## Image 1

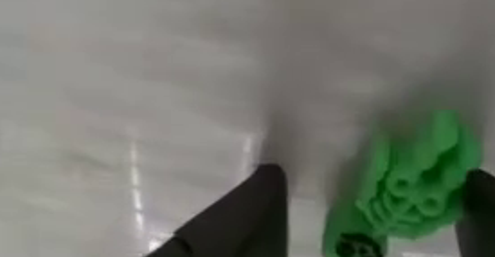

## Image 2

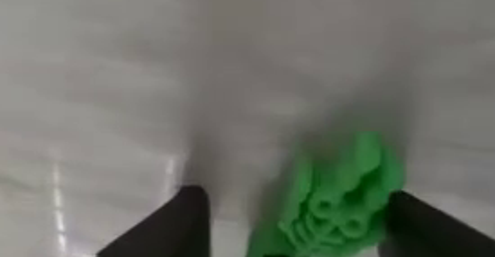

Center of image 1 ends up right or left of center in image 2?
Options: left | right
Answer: left
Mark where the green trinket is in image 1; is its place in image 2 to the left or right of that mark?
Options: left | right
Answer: left
